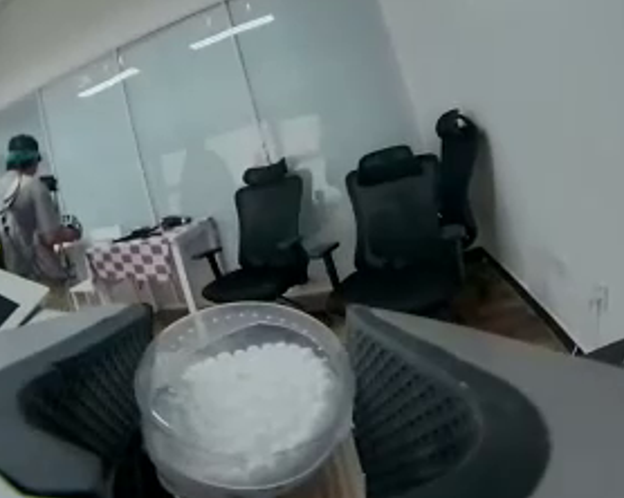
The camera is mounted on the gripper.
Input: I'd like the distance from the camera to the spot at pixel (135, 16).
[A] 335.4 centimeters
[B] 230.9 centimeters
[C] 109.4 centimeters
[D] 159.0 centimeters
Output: B
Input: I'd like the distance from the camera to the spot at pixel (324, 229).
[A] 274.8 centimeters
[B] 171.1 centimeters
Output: A
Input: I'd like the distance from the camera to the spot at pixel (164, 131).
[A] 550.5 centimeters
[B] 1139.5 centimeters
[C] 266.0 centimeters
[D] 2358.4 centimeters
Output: C
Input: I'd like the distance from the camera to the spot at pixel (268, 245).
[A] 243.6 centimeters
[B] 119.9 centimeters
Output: A
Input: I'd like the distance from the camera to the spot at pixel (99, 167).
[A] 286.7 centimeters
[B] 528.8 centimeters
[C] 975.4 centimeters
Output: A
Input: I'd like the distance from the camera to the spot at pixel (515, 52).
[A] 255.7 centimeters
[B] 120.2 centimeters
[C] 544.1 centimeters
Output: B
